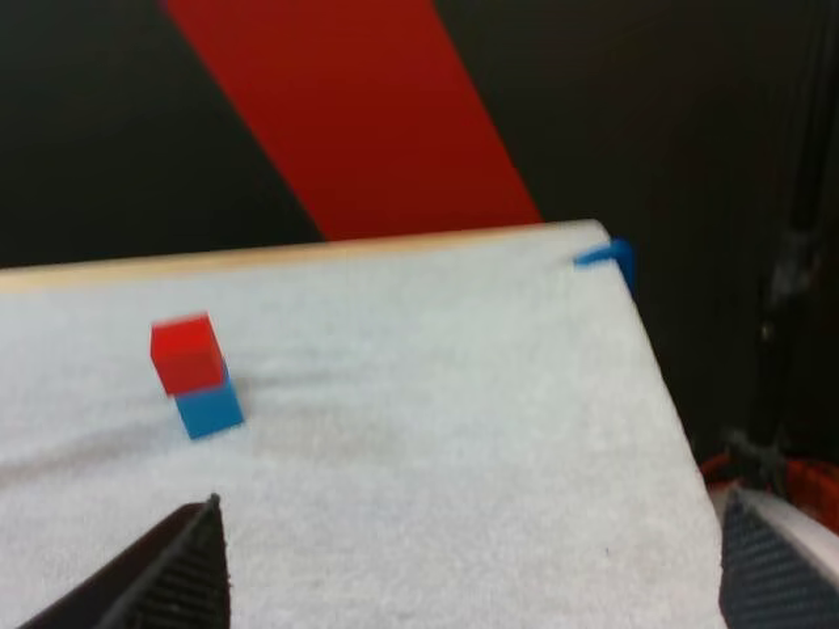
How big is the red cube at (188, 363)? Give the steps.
Physical size ≈ 5.2 cm
Endpoints: (178, 319), (194, 390)
Size in pixels = √((194 − 178)² + (390 − 319)²) = 73 px
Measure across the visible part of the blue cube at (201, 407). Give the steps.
Physical size ≈ 3.9 cm
Endpoints: (181, 415), (235, 396)
Size in pixels = √((235 − 181)² + (415 − 396)²) = 57 px
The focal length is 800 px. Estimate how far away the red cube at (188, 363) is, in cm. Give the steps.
Depth = focal length × physical size ÷ size in pixels = 800 × 5.2 ÷ 73 = 57.0 cm
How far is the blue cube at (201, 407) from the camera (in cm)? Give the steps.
Depth = focal length × physical size ÷ size in pixels = 800 × 3.9 ÷ 57 = 54.7 cm
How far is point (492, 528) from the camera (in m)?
0.486
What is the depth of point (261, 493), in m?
0.528
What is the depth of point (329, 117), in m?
1.026
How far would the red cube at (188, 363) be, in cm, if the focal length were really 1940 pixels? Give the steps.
Depth = focal length × physical size ÷ size in pixels = 1940 × 5.2 ÷ 73 = 138.2 cm
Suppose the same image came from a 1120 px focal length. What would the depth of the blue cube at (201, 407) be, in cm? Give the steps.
Depth = focal length × physical size ÷ size in pixels = 1120 × 3.9 ÷ 57 = 76.6 cm
